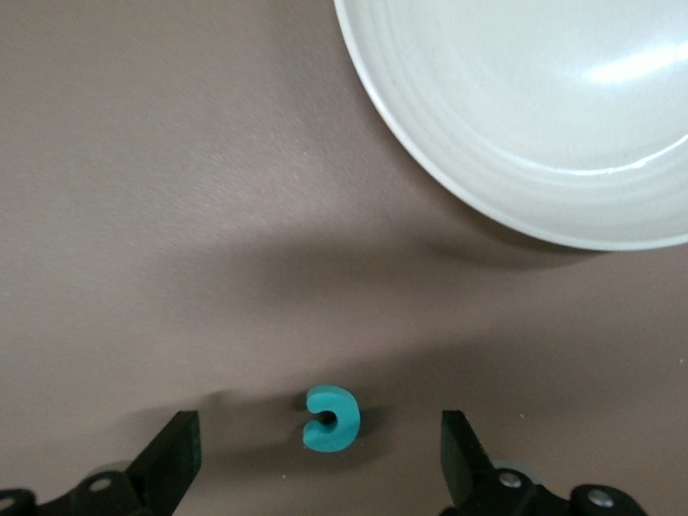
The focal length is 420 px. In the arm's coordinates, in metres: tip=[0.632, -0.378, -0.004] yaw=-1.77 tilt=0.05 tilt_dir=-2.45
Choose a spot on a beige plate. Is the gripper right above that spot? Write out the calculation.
Beige plate: at (536, 96)
Going straight down, the gripper lands at: (321, 415)
Gap right in the image ~ 0.087 m
Gap up in the image ~ 0.125 m
Image right, in the arm's axes = (cos(yaw), sin(yaw)) = (cos(-1.77), sin(-1.77)) = (-0.198, -0.980)
Image up, in the arm's axes = (-sin(yaw), cos(yaw)) = (0.980, -0.198)
Move = gap right * image right + gap up * image up = 0.087 * (-0.198, -0.980) + 0.125 * (0.980, -0.198) = (0.105, -0.110) m
New position = tip + move = (0.632, -0.378) + (0.105, -0.110) = (0.737, -0.488) m
Distance to move = sqrt(0.105**2 + (-0.110)**2) = 0.152 m
Lined up (within 0.02 m)? 0.152 >= 0.02, so no
